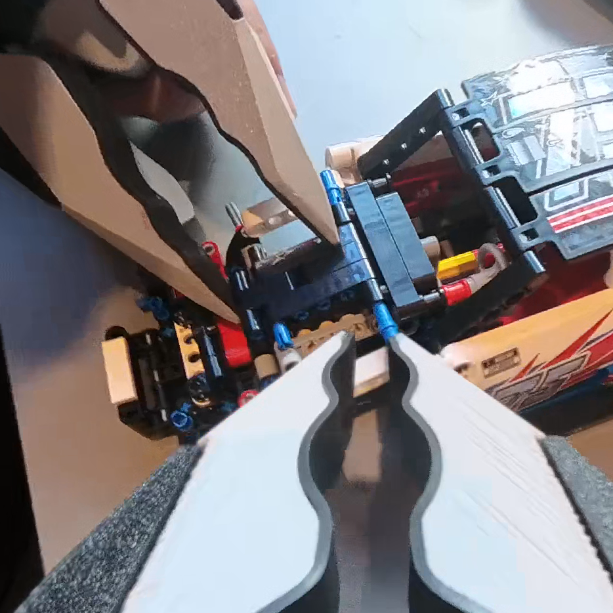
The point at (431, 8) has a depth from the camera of 31.0 centimetres.
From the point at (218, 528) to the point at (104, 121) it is 15.0 centimetres.
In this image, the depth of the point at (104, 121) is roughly 18.8 centimetres.
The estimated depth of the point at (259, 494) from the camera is 8.2 centimetres.
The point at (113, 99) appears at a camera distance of 22.5 centimetres.
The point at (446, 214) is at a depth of 19.2 centimetres.
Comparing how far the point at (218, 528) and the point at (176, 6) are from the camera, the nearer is the point at (218, 528).
